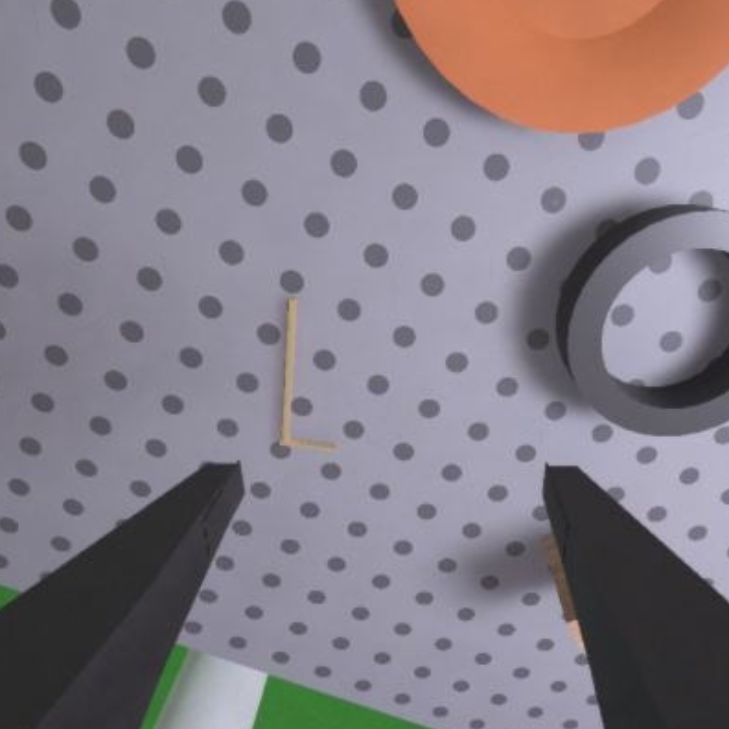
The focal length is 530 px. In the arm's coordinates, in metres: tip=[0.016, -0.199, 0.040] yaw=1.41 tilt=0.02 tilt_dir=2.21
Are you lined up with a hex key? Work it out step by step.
Hex key: at (289, 385)
Where the gripper would land: (406, 331)
Gap right in the image ≈ -0.059 m
Gap up in the image ≈ -0.028 m
Image right, in the arm's axes = (cos(yaw), sin(yaw)) = (cos(1.41), sin(1.41)) = (0.160, 0.987)
Image up, in the arm's axes = (-sin(yaw), cos(yaw)) = (-0.987, 0.160)
Move = gap right × image right + gap up × image up = -0.059 × (0.160, 0.987) + (-0.028) × (-0.987, 0.160) = (0.018, -0.063) m
Target = tip + move = (0.016, -0.199) + (0.018, -0.063) = (0.034, -0.262) m
Length of the move = √(0.018² + (-0.063)²) = 0.066 m
Lined up (within 0.02 m)? 0.066 ≥ 0.02, so no
